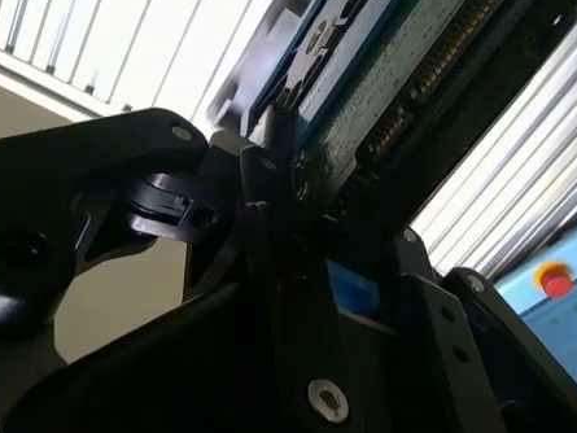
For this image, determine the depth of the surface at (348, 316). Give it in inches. 3.6 inches, roughly.
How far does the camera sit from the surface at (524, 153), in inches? 20.0 inches from the camera.
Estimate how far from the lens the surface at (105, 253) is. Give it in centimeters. I'd estimate 9.4 centimeters.
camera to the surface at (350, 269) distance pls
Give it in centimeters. It's roughly 11.5 centimeters from the lens.
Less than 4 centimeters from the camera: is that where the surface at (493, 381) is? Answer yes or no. no
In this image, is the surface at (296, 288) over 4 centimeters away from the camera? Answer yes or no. yes
